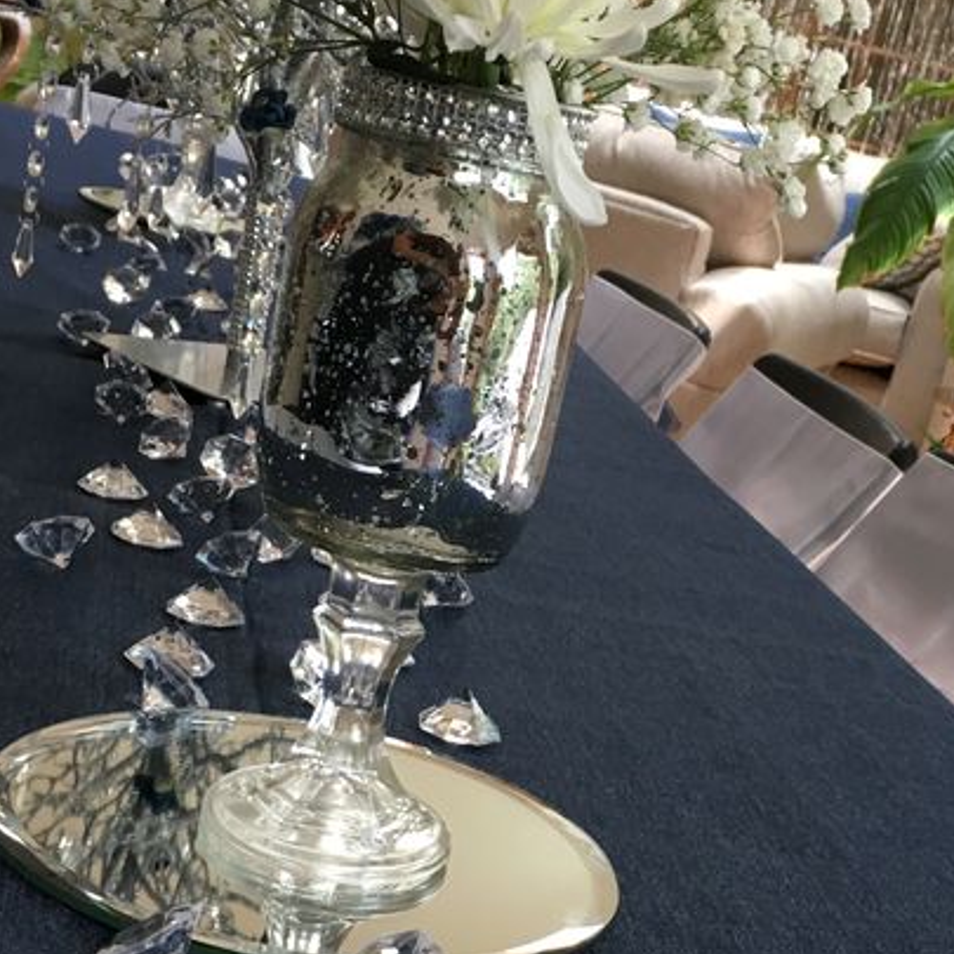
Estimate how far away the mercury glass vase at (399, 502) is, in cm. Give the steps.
Opposite edges: (474, 89), (302, 925)
True span ≈ 32.3 cm
Span in the image = √((474 - 302)² + (925 - 89)²) = 854 px
Focal length ≈ 1980 px
Depth = focal length × true span / span in the image = 1980 × 32.3 / 854 = 74.9 cm
